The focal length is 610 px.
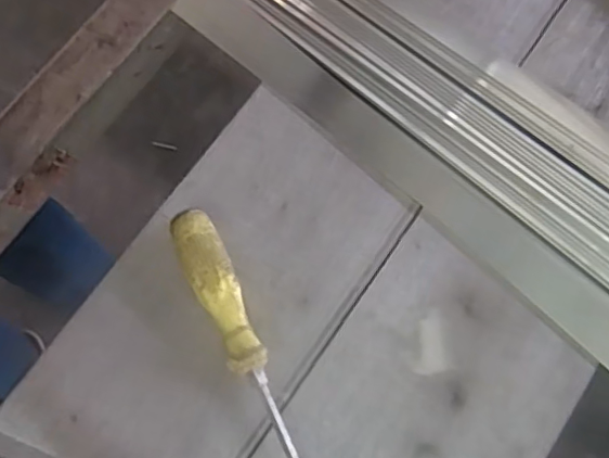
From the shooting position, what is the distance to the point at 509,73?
1.456 ft

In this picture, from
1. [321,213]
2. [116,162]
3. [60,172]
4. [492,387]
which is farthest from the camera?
[116,162]

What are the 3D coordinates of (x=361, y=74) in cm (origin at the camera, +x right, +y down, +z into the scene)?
(4.2, -11.3, 44.7)

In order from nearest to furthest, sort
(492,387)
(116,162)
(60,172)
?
(492,387) → (60,172) → (116,162)

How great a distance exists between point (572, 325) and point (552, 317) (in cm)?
1.4

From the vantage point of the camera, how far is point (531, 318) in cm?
39.3

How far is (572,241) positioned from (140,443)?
0.31 m

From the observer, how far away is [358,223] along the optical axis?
0.42 metres

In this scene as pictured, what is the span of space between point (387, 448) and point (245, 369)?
101mm

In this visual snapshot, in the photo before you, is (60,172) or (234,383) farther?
(60,172)

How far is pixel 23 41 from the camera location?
1256 mm

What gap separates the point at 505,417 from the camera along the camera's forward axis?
376mm

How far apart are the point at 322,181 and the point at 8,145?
0.34 metres

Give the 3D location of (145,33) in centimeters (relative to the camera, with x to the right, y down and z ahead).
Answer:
(-15.7, -19.5, 62.4)

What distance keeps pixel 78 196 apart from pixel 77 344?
0.76 meters

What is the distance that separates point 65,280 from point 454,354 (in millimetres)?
680

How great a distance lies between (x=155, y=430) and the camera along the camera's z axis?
1.290ft

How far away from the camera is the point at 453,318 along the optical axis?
1.305ft

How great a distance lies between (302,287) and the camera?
411 mm

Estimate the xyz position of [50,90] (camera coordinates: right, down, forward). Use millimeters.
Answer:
(-243, -132, 605)

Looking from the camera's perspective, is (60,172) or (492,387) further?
(60,172)

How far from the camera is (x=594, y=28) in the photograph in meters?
0.45

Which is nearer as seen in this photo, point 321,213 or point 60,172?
point 321,213
